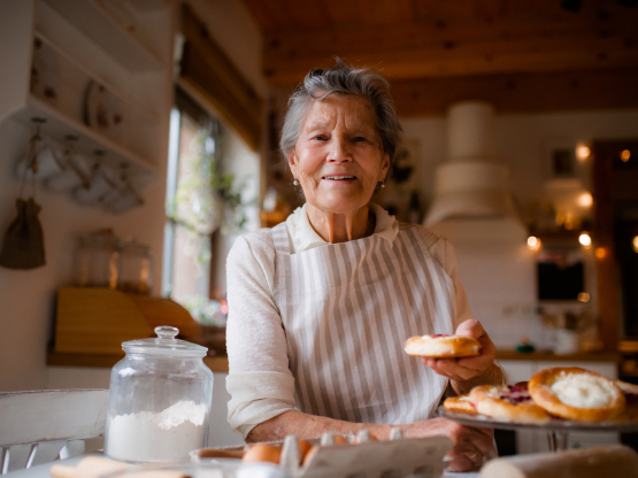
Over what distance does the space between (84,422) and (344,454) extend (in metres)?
0.63

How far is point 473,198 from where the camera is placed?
4.23 m

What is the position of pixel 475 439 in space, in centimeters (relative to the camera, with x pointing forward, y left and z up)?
(86, -23, -30)

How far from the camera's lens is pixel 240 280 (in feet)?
3.79

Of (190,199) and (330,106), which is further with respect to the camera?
(190,199)

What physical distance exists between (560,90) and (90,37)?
3958 mm

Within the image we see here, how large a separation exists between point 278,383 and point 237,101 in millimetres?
3001

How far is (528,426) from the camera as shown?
70 cm

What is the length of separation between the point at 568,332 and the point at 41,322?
342cm

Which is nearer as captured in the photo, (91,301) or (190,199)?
(91,301)

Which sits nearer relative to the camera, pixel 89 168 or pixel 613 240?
pixel 89 168

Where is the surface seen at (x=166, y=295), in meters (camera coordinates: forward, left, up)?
(3.05, 0.81, -0.30)

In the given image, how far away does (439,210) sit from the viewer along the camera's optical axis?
4.34 metres

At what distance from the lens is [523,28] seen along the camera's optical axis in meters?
4.13

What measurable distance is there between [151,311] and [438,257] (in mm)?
1182

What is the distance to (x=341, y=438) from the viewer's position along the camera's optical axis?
2.27ft

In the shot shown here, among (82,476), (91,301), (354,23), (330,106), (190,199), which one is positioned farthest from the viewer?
(354,23)

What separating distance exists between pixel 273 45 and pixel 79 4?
2.74 metres

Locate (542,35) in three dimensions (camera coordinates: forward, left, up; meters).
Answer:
(4.12, -1.58, 1.44)

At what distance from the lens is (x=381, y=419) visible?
44.5 inches

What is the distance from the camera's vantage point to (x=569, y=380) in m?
0.78

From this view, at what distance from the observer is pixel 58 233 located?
2.03m

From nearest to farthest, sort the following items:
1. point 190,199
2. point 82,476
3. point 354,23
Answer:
point 82,476, point 190,199, point 354,23
